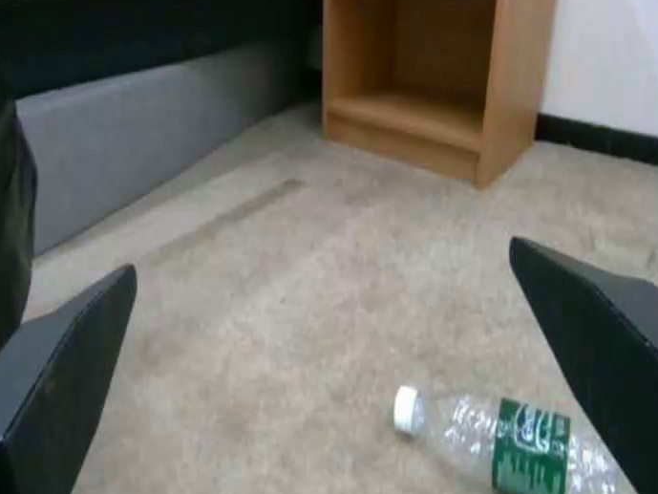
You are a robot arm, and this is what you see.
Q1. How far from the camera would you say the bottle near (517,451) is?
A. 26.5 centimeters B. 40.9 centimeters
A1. B

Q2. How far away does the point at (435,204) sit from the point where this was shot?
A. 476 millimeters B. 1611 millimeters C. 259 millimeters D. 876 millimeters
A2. D

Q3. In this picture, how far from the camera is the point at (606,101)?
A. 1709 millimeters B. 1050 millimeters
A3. B

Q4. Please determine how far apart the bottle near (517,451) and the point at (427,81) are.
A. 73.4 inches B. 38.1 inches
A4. B

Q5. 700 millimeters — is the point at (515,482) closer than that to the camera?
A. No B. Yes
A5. B

